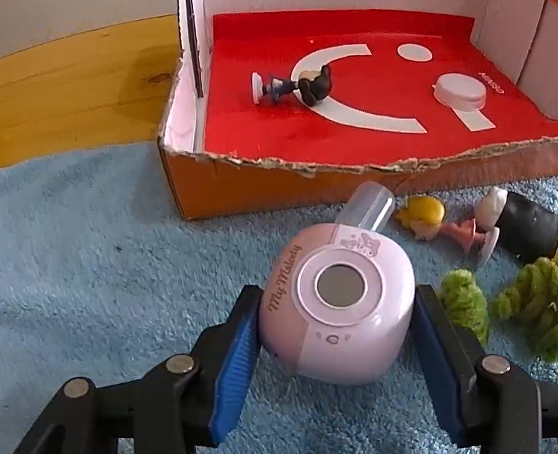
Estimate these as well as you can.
[request] How far does the rounded pink gadget at pixel (337,319) lie from the point of view of this shot?
Options: 4.6cm | 21.2cm | 9.9cm | 2.1cm
[reply] 9.9cm
[request] How far is point (380,8) from me, looking through this camera?
Options: 15.4cm | 28.7cm | 53.4cm
[reply] 28.7cm
[request] Which of point (360,287) and point (304,179) is at the greater distance from the camera?
Options: point (360,287) | point (304,179)
[reply] point (304,179)
[request] How far does the camera sit from point (223,206)?
Options: 26.4cm | 17.1cm | 40.7cm
[reply] 17.1cm
[request] Can you tell how far point (525,123) is from the camera?
Options: 42.0cm | 11.0cm | 21.5cm
[reply] 21.5cm
[request] Does the gap between the lens and point (300,18) exceed 54cm?
Options: Yes | No
[reply] No
